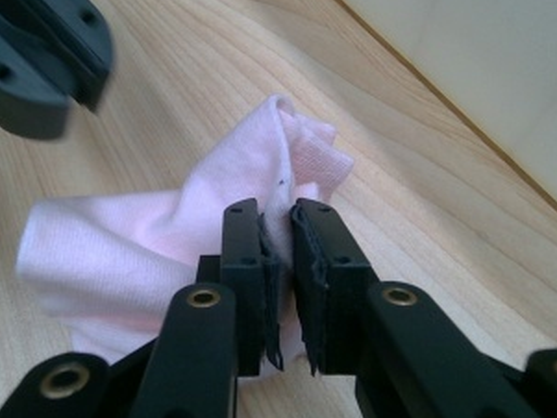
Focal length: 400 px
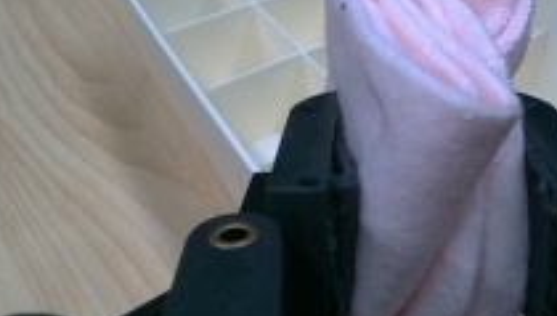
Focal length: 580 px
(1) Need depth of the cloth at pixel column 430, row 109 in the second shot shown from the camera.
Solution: 3 inches or so.
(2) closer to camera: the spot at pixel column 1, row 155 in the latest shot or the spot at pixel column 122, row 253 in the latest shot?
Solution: The spot at pixel column 122, row 253 in the latest shot is nearer the lens.
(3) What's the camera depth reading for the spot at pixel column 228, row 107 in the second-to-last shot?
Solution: 7 inches.
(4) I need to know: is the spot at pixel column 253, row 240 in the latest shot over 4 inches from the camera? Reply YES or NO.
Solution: NO.
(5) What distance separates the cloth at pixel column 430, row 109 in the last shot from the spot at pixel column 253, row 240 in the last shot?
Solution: Around 1 inch, point to point.
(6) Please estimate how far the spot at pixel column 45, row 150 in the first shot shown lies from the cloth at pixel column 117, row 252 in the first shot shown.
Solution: It's about 3 inches.
